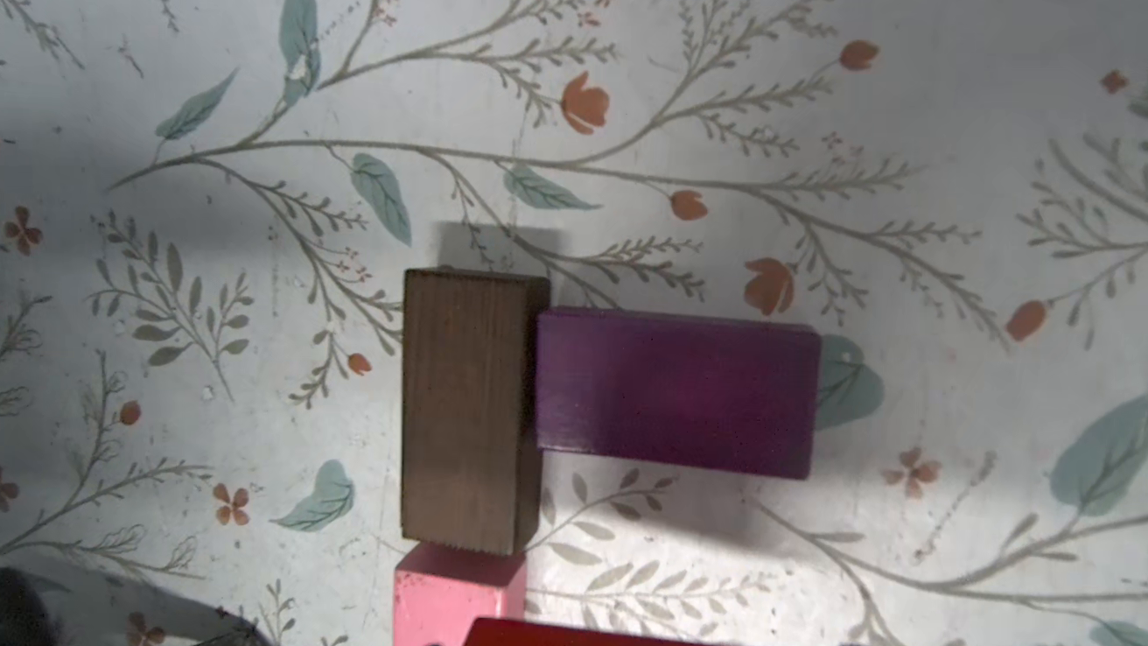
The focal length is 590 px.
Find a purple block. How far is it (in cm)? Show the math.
Location: (668, 389)
Edge pixels: (536, 378), (814, 403)
Size in the image = sqrt((814 - 536)^2 + (403 - 378)^2) = 279 px
Actual size ≈ 5.8 cm
Depth = focal length * actual size / size in the image = 590 * 5.8 / 279 = 12.3 cm
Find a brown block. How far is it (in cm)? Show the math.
Location: (469, 316)
Edge pixels: (465, 547), (477, 272)
Size in the image = sqrt((477 - 465)^2 + (547 - 272)^2) = 275 px
Actual size ≈ 5.9 cm
Depth = focal length * actual size / size in the image = 590 * 5.9 / 275 = 12.7 cm
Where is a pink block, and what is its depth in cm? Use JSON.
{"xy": [458, 586], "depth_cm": 13.8}
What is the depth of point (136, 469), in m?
0.17
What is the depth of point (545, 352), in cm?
12.6
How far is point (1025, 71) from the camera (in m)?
0.12
